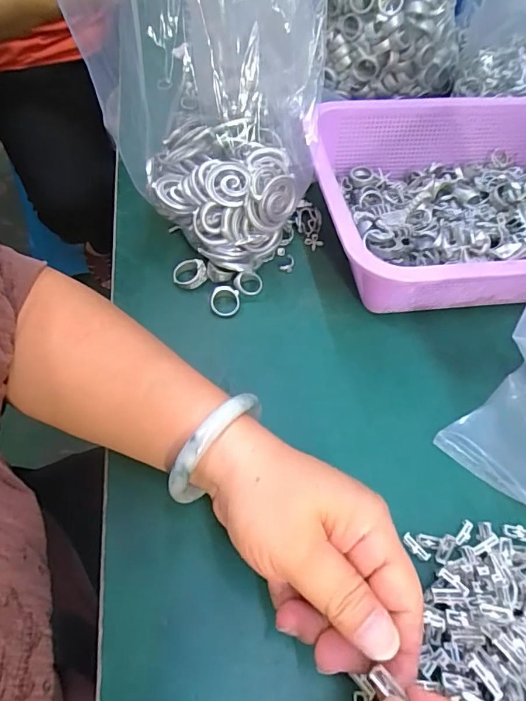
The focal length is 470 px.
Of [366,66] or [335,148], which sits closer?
[335,148]

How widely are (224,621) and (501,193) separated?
1.328ft

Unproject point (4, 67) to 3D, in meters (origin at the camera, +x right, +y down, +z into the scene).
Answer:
(-0.453, -0.497, 0.752)

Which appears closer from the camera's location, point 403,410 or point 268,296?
point 403,410

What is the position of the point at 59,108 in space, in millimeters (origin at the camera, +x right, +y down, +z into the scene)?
(-343, -410, 735)

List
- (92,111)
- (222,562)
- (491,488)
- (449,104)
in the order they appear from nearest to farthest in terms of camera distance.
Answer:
(222,562)
(491,488)
(449,104)
(92,111)

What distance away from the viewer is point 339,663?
219mm

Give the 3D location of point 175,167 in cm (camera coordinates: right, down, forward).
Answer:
(-7.7, -16.1, 39.0)

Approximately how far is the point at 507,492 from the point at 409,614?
0.136m

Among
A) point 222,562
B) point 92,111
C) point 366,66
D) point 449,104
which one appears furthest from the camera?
point 92,111

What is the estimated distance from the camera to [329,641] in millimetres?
224

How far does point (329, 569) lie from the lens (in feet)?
0.684

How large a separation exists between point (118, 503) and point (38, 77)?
80.0cm

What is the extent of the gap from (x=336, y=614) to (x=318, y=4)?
1.162 feet

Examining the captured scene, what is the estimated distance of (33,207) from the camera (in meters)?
0.801

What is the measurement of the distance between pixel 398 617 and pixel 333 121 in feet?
1.251

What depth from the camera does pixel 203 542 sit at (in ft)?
0.919

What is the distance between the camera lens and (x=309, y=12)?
0.964 ft

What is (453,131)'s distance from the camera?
0.443 metres

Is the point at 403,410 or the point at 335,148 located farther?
the point at 335,148

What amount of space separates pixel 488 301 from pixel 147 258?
0.286 meters

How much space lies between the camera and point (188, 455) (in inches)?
9.35

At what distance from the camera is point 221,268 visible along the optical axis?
1.243ft
